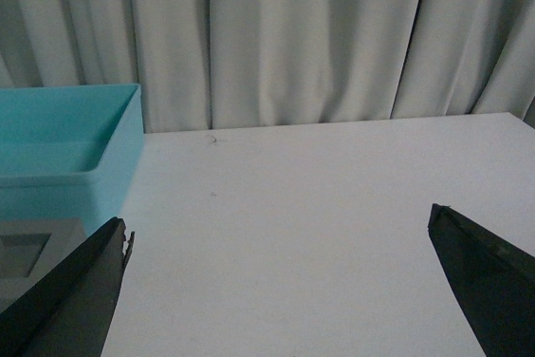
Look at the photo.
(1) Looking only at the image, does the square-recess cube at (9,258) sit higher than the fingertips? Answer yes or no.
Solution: no
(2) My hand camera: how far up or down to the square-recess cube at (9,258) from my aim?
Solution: 20.3 centimeters down
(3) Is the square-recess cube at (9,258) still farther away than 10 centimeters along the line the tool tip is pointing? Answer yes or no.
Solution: yes
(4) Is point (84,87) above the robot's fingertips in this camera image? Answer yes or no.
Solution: yes
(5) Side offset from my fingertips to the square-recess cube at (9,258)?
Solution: 21.5 centimeters to the left
